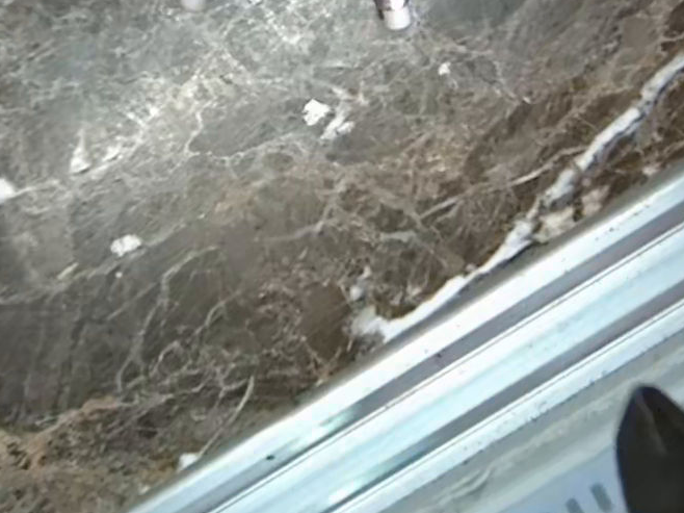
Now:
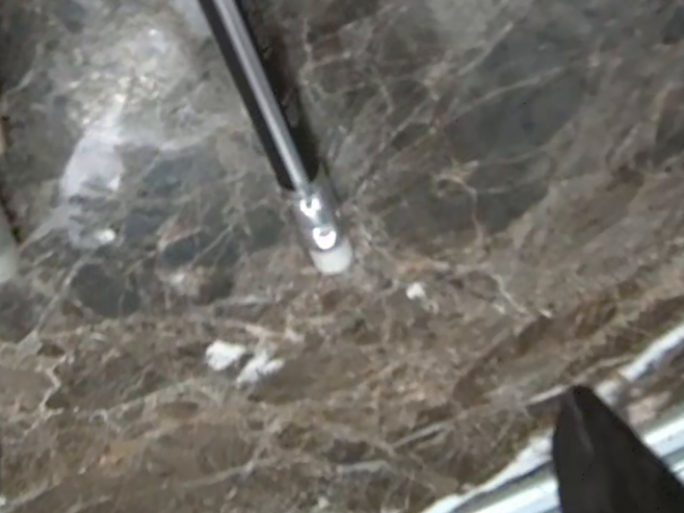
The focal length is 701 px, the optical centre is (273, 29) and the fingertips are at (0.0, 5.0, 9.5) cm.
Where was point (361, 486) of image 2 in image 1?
[395, 257]
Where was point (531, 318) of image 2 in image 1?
[517, 103]
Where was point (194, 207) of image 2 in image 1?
out of view
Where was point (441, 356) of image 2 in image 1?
[457, 131]
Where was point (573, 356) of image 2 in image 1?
[544, 142]
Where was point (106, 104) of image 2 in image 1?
out of view
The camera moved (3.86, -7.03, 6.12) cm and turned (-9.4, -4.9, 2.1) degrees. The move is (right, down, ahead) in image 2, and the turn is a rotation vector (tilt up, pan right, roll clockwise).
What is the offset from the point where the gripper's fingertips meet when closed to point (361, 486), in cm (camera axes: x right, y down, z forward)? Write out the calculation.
Same point in image 1: (395, 257)
Lens distortion: small
Without the rotation = (395, 257) rotated by (9.4, 4.9, -2.1) degrees = (458, 133)
Shift in y = 133 - 486 = -353 px
Pixels from centre = 133 - 29 = 104 px
Depth = (focal length · move down - pixels from centre · move ahead) / shift = (701 · (-7.03) - 104 · 6.12) / (-353) = (-4928.03 - 636.48) / (-353) = -5564.51 / (-353) = 15.8 cm
Right of the camera ≈ 2.0 cm
Down from the camera ≈ 9.6 cm
From the fingertips = (right, down, depth) - fingertips = (2.0, 9.6, 15.8) - (0.0, 5.0, 9.5) = (2.0, 4.6, 6.3) cm
Between the fingers? no
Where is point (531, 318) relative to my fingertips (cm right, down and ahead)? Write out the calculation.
Same point in image 1: (517, 103)
Lens distortion: small
Without the rotation = (517, 103) rotated by (9.4, 4.9, -2.1) degrees = (586, -22)
Shift in y = -22 - 318 = -340 px
Pixels from centre = -22 - 29 = -51 px
Depth = (focal length · move down - pixels from centre · move ahead) / shift = (701 · (-7.03) - (-51) · 6.12) / (-340) = (-4928.03 - (-312.12)) / (-340) = -4615.91 / (-340) = 13.6 cm
Right of the camera ≈ 5.0 cm
Down from the camera ≈ 5.3 cm
From the fingertips = (right, down, depth) - fingertips = (5.0, 5.3, 13.6) - (0.0, 5.0, 9.5) = (5.0, 0.3, 4.1) cm
Between the fingers? no
